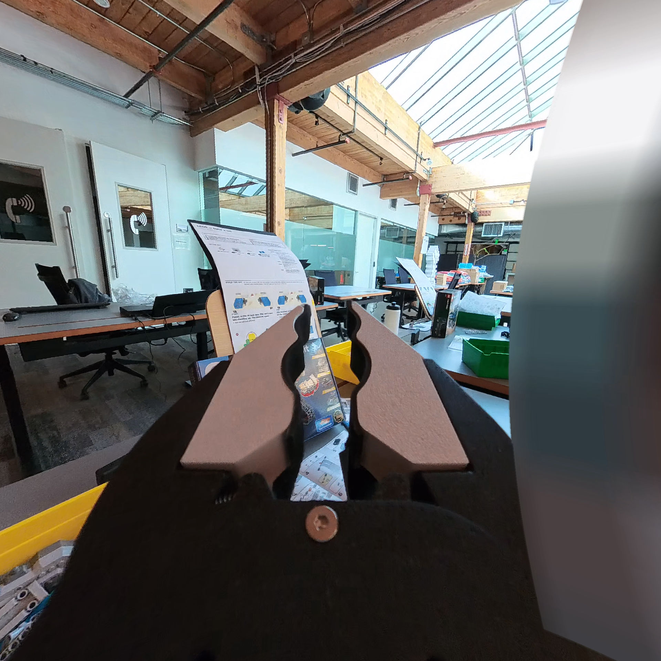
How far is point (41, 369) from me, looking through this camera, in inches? 102.4
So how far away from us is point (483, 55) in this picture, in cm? 441.2
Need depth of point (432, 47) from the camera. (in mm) 4144
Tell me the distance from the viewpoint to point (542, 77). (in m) 4.911
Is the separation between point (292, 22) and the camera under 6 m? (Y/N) Y.
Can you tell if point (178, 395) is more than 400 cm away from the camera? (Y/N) N.
